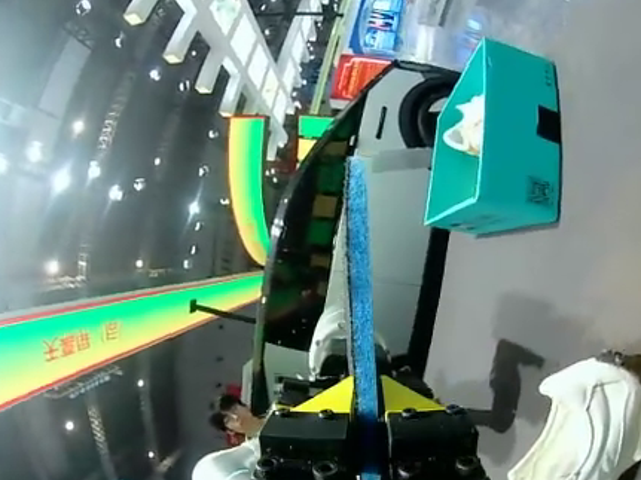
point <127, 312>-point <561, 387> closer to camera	point <561, 387>
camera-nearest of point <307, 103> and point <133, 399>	point <133, 399>
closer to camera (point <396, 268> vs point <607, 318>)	point <607, 318>
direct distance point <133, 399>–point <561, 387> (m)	6.7
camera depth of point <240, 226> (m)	6.4
